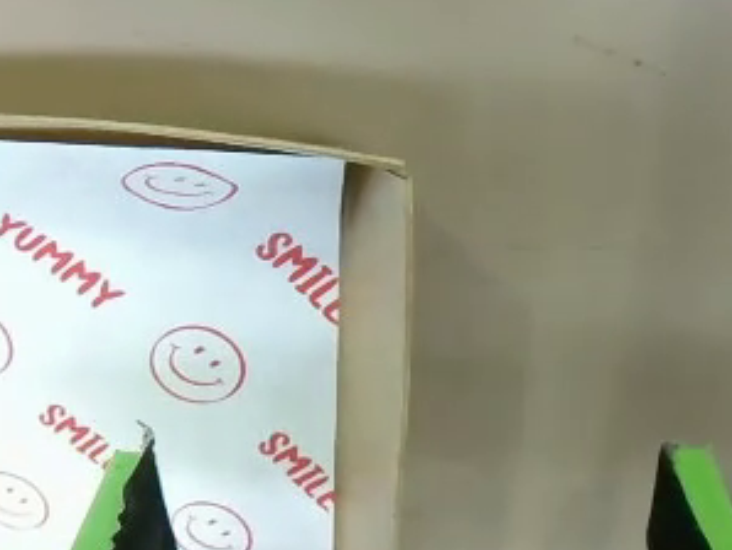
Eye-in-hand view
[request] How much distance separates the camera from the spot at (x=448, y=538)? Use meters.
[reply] 0.184
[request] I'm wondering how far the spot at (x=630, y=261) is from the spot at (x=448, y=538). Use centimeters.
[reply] 7.2
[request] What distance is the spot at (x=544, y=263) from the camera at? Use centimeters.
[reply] 15.3
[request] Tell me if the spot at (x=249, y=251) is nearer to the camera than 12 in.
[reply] yes
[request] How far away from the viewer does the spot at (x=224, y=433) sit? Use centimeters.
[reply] 17.3
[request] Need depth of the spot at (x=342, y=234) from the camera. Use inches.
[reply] 5.9
